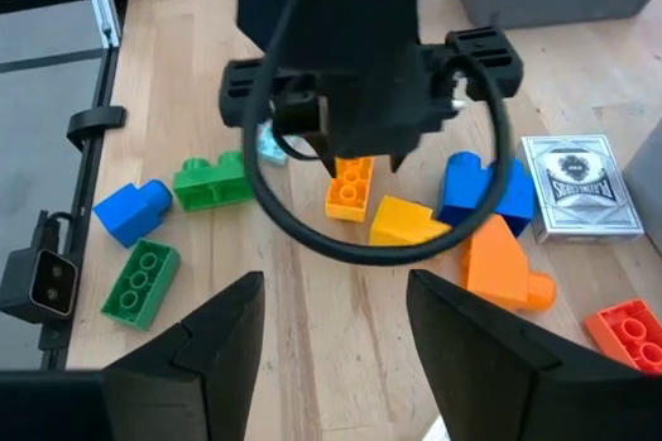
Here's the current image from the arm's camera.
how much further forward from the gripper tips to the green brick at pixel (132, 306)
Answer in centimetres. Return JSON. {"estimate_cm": 15.9}
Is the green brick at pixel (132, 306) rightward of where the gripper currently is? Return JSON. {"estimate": false}
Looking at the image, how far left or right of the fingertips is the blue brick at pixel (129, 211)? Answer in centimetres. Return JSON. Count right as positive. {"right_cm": -14.5}
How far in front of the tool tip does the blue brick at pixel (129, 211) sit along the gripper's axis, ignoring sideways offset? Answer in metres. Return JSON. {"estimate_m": 0.213}
